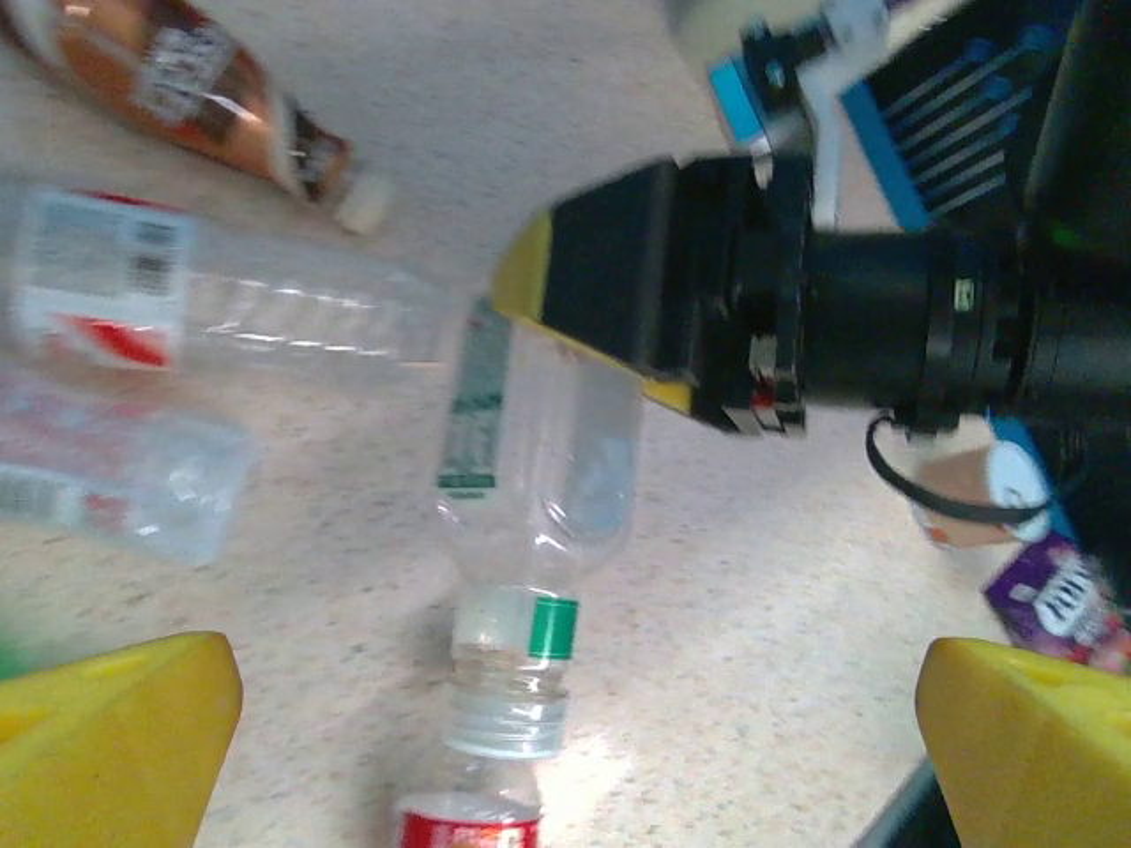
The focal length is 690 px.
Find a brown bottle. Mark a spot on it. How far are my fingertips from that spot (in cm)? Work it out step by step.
Where the fingertips would meet: pixel (574, 675), depth ≈ 9.3 cm
Brown bottle: pixel (186, 80), depth ≈ 27.9 cm
Ahead = object depth - fingertip depth = 27.9 - 9.3 = 18.6 cm
Right of the fingertips ≈ -15.7 cm
Down from the fingertips ≈ -17.5 cm
Straight-line distance = √(ahead² + right² + down²) = √(18.6² + (-15.7)² + (-17.5)²) = 30.0 cm
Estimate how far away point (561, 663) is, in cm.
22.2
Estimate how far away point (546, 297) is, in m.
0.20
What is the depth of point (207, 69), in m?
0.28
